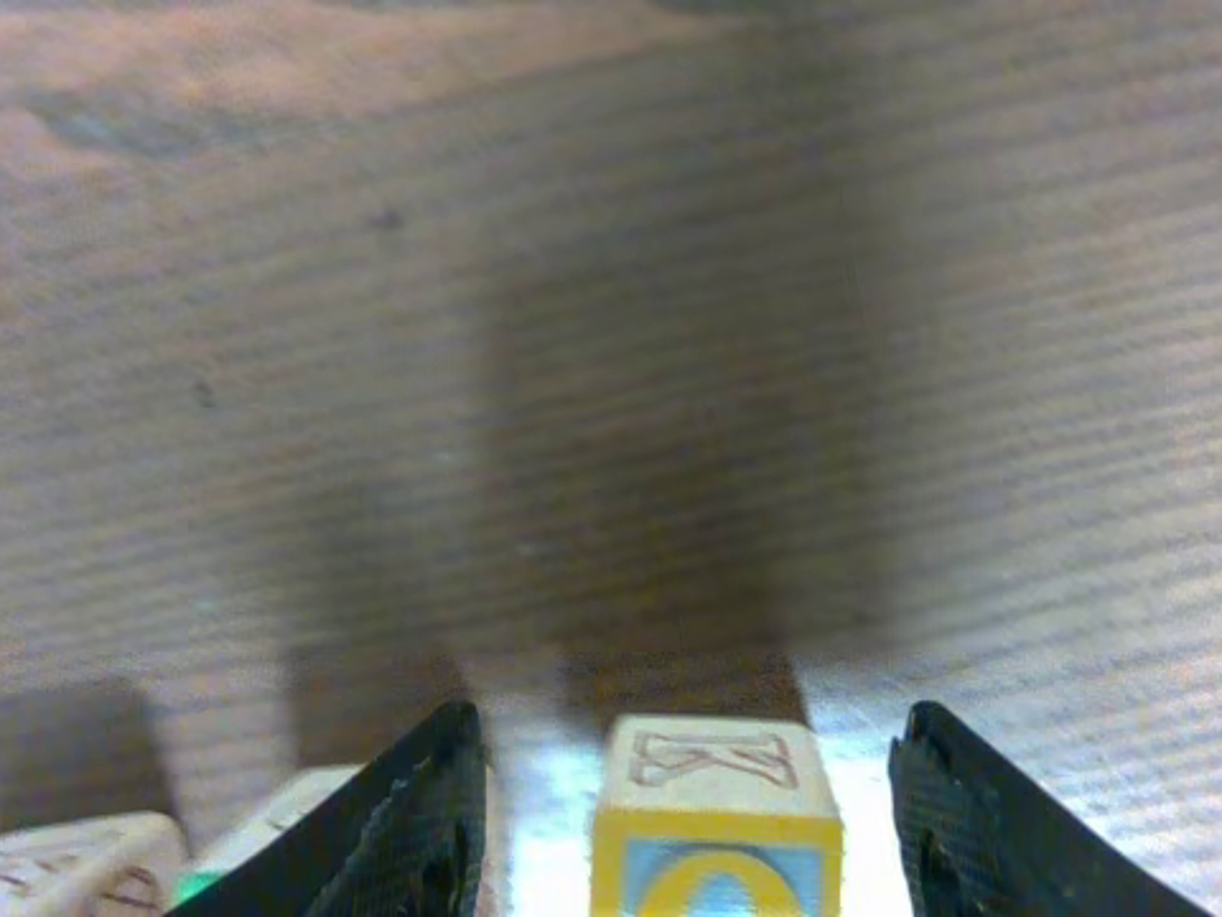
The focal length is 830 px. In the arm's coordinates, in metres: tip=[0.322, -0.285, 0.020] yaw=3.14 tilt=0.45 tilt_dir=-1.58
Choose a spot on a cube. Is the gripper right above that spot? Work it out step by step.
Cube: at (719, 818)
Where the gripper would land: (675, 741)
Offset right in the image ≈ 0.005 m
Offset up in the image ≈ -0.005 m
Image right, in the arm's axes = (cos(yaw), sin(yaw)) = (cos(3.14), sin(3.14)) = (-1.000, 0.002)
Image up, in the arm's axes = (-sin(yaw), cos(yaw)) = (-0.002, -1.000)
Move = offset right * image right + offset up * image up = 0.005 * (-1.000, 0.002) + (-0.005) * (-0.002, -1.000) = (-0.005, 0.005) m
Target = tip + move = (0.322, -0.285) + (-0.005, 0.005) = (0.317, -0.280) m
Length of the move = sqrt((-0.005)^2 + 0.005^2) = 0.007 m
Lined up (within 0.02 m)? 0.007 < 0.02, so yes
